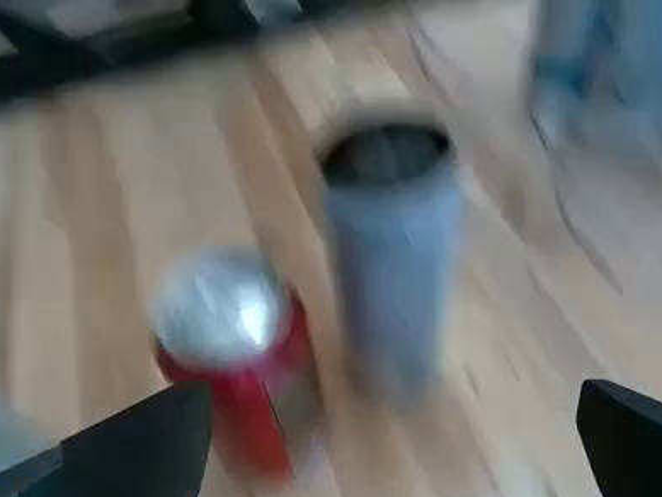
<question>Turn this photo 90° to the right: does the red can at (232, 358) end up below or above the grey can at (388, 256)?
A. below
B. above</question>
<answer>B. above</answer>
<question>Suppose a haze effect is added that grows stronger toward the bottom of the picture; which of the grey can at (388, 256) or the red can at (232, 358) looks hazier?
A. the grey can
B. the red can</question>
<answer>B. the red can</answer>
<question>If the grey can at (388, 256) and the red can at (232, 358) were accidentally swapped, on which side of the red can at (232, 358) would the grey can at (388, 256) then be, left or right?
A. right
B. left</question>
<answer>B. left</answer>
